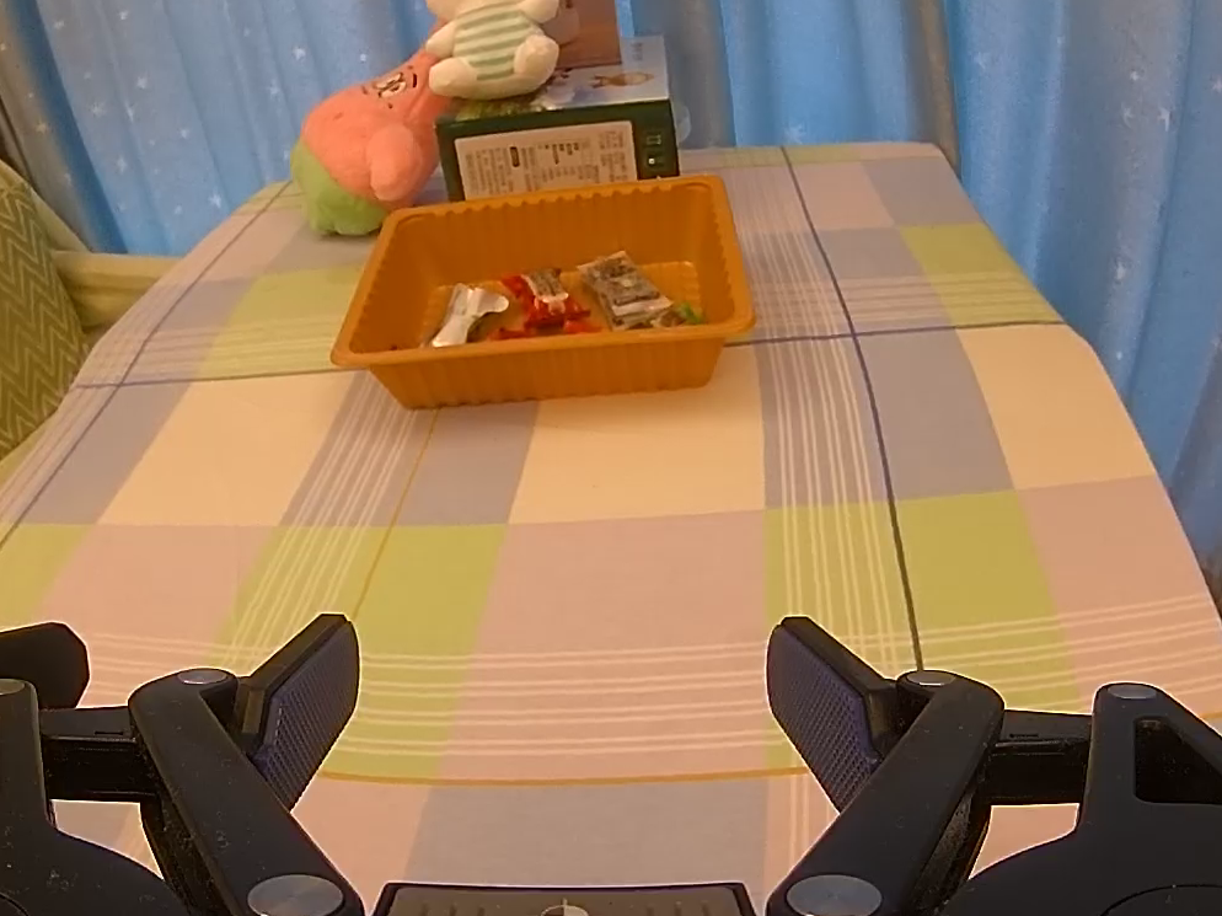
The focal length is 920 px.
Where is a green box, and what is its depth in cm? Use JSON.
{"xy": [596, 126], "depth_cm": 74.3}
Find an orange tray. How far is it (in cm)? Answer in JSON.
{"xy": [671, 225], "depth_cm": 71.6}
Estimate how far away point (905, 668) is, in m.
0.400
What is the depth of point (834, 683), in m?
0.104
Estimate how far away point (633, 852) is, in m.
0.346
